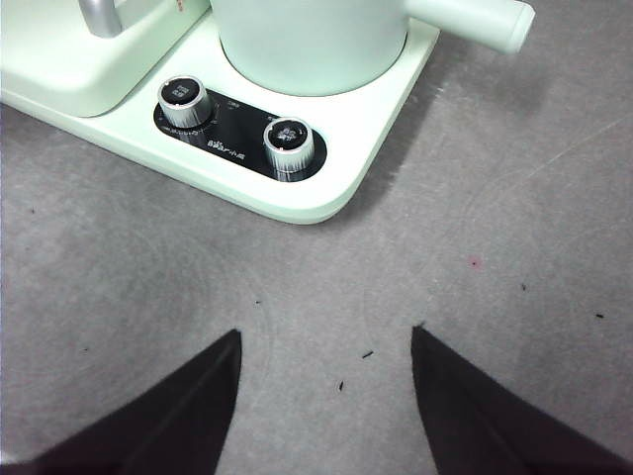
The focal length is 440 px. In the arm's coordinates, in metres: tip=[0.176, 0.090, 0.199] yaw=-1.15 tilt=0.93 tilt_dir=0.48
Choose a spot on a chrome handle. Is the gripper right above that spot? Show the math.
Chrome handle: pixel (102, 19)
Where the gripper would land: (344, 437)
Error right in the image ≈ -0.161 m
Error up in the image ≈ 0.250 m
Image right, in the arm's axes = (cos(yaw), sin(yaw)) = (cos(-1.15), sin(-1.15)) = (0.408, -0.913)
Image up, in the arm's axes = (-sin(yaw), cos(yaw)) = (0.913, 0.408)
Move = error right · image right + error up · image up = -0.161 · (0.408, -0.913) + 0.250 · (0.913, 0.408) = (0.163, 0.249) m
New position = tip + move = (0.176, 0.090) + (0.163, 0.249) = (0.339, 0.339) m
Distance to move = √(0.163² + 0.249²) = 0.298 m
Lined up (within 0.02 m)? 0.298 ≥ 0.02, so no
